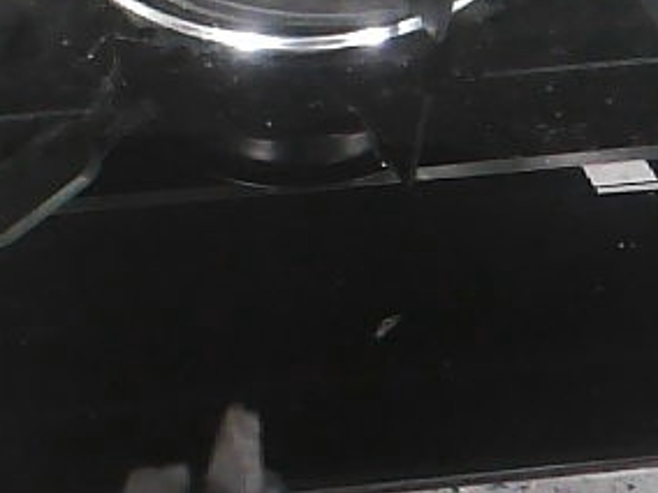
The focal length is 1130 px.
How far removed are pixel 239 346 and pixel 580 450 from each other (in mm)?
92

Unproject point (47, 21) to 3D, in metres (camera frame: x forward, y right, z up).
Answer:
(0.379, -0.095, 0.076)

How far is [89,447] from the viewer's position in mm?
287

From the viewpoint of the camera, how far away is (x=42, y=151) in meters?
0.346

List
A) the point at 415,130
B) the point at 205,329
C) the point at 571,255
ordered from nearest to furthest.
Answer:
1. the point at 205,329
2. the point at 571,255
3. the point at 415,130

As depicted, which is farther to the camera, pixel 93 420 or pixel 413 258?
pixel 413 258

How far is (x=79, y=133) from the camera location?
351 millimetres

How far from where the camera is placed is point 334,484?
11.30 inches

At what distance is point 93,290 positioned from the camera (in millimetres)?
316

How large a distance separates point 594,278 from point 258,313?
9.6cm

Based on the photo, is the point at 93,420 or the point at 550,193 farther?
the point at 550,193

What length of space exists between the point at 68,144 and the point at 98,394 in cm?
9.0

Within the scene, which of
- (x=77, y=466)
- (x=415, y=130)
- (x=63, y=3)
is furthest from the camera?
(x=63, y=3)

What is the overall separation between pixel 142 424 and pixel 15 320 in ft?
0.161

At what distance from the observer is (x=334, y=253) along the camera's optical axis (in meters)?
0.330

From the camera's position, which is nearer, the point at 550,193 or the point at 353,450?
the point at 353,450

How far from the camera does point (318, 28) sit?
37.3 cm

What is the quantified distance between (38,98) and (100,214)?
0.172 feet

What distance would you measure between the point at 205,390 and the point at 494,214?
0.104 meters

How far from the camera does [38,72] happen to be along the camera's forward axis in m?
0.365

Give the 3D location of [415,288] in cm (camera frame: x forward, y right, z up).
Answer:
(32.4, 2.4, -1.2)

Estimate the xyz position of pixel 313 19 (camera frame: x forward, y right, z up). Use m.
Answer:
(0.369, -0.005, 0.073)

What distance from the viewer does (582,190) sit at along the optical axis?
350 millimetres
